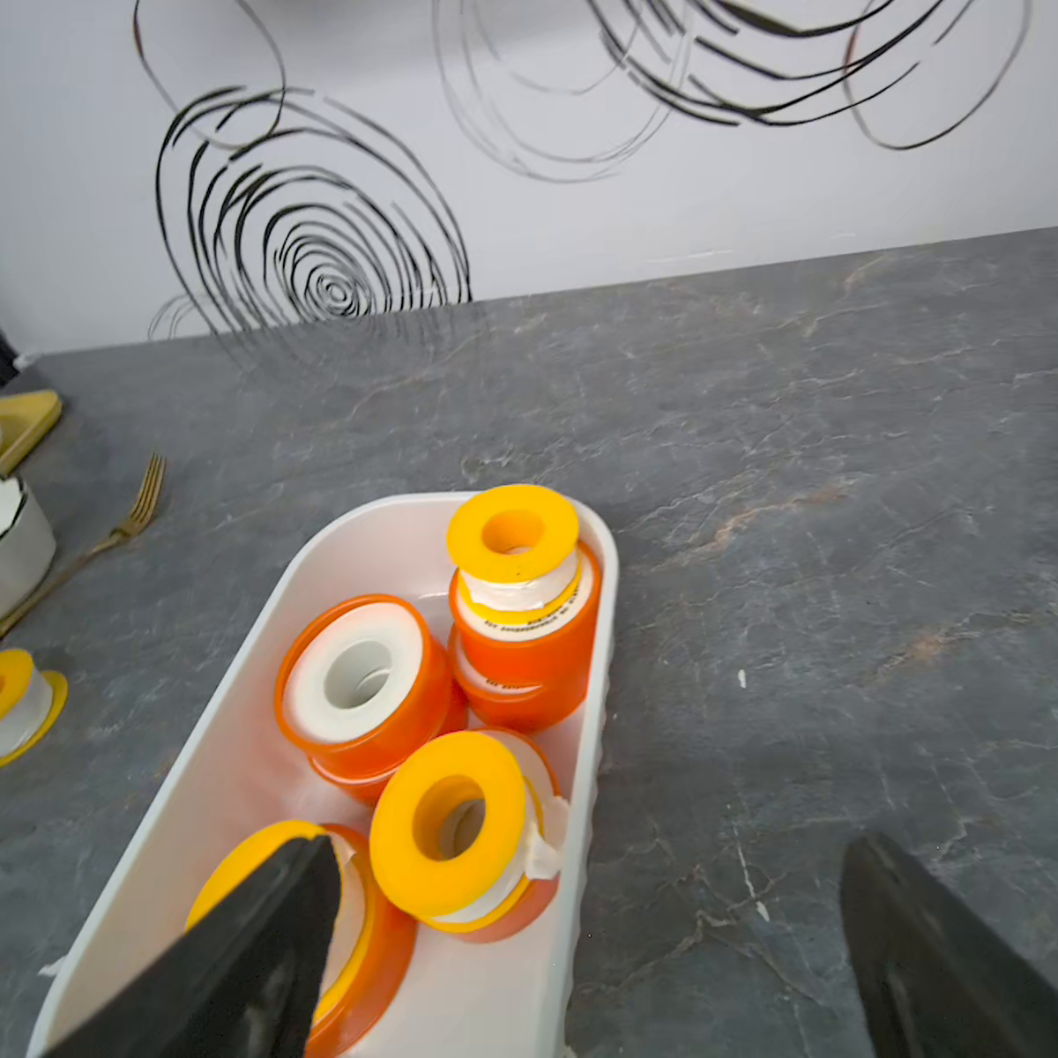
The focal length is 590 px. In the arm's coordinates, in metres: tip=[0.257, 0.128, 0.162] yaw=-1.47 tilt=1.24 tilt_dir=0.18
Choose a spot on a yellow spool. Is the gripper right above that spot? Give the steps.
Yellow spool: at (513, 531)
Spot straight below the gripper: (685, 1015)
Gap right in the image ≈ -0.055 m
Gap up in the image ≈ 0.158 m
Image right, in the arm's axes = (cos(yaw), sin(yaw)) = (cos(-1.47), sin(-1.47)) = (0.101, -0.995)
Image up, in the arm's axes = (-sin(yaw), cos(yaw)) = (0.995, 0.101)
Move = gap right × image right + gap up × image up = -0.055 × (0.101, -0.995) + 0.158 × (0.995, 0.101) = (0.152, 0.071) m
Goal = tip + move = (0.257, 0.128) + (0.152, 0.071) = (0.409, 0.199) m
Length of the move = √(0.152² + 0.071²) = 0.168 m
Lined up (within 0.02 m)? 0.168 ≥ 0.02, so no
